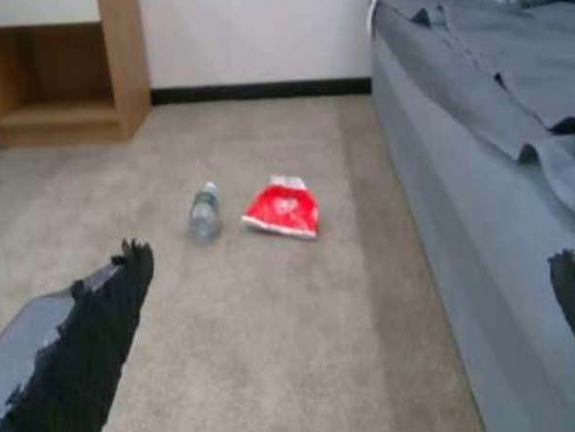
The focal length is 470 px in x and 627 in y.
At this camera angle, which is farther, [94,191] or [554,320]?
[94,191]

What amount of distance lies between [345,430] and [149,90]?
1411 millimetres

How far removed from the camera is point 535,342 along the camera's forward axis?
1.330ft

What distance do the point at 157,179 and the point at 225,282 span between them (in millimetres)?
485

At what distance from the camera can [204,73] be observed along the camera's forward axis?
1785 mm

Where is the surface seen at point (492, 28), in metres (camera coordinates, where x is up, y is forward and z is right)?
(0.247, 0.824, 0.361)

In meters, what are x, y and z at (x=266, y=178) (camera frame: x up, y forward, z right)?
(0.072, 1.263, -0.052)

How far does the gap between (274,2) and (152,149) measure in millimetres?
597

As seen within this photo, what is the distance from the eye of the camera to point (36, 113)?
1.580 meters

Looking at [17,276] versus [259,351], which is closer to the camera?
[259,351]

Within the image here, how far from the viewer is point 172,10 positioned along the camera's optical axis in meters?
1.716

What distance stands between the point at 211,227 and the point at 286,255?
17.0 cm

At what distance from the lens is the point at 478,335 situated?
1.981ft

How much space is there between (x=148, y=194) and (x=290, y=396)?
2.321ft

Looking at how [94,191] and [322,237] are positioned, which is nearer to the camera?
[322,237]

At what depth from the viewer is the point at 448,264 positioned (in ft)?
2.430

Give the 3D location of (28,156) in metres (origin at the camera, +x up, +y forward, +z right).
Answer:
(0.133, 1.477, -0.785)

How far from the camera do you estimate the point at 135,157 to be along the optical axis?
142.2cm

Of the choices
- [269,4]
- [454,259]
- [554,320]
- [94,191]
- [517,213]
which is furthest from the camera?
[269,4]

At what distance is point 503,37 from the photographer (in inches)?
30.43

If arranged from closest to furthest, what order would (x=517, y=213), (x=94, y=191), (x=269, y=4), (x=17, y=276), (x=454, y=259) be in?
(x=517, y=213), (x=454, y=259), (x=17, y=276), (x=94, y=191), (x=269, y=4)

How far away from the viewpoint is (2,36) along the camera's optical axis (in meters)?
1.561

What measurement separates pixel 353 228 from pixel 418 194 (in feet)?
0.505
